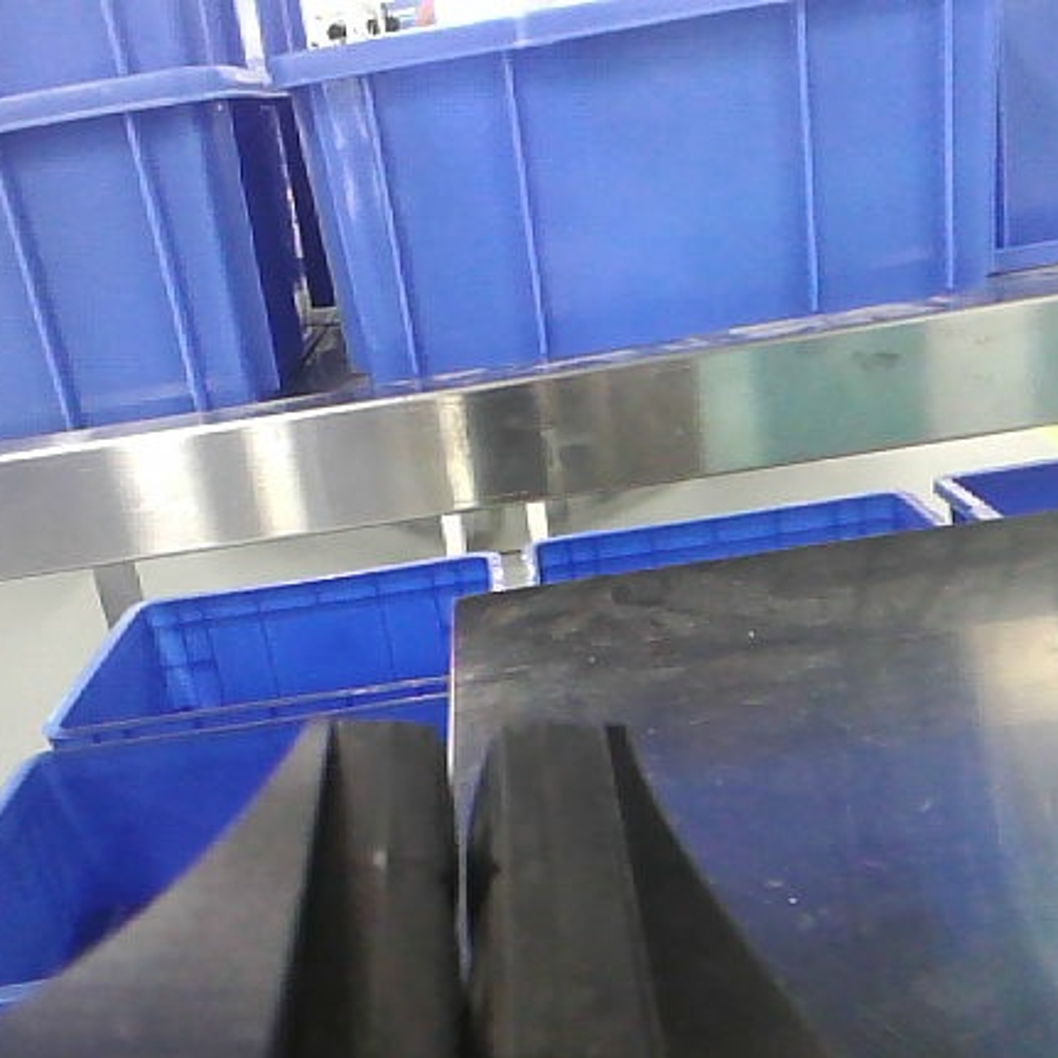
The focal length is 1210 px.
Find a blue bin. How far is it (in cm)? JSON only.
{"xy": [614, 173], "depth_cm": 58.2}
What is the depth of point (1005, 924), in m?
0.33
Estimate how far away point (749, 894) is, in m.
0.36
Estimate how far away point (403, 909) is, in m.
0.09
